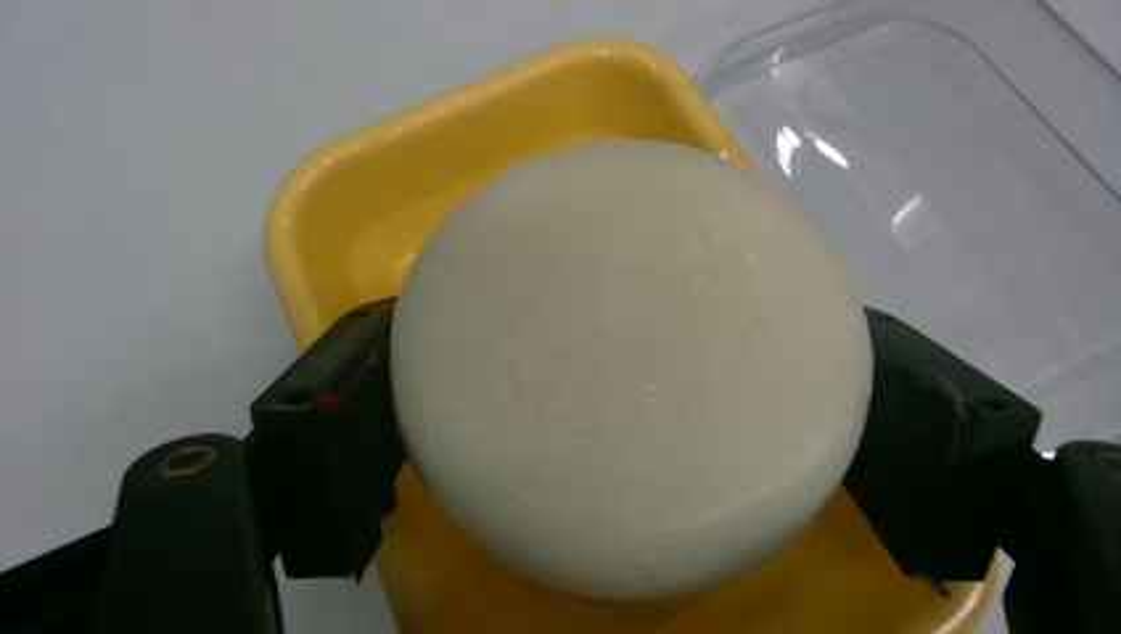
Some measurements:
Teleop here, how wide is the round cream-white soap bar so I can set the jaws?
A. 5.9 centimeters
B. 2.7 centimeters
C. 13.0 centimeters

A

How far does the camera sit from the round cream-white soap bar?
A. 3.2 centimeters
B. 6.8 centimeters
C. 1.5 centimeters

B

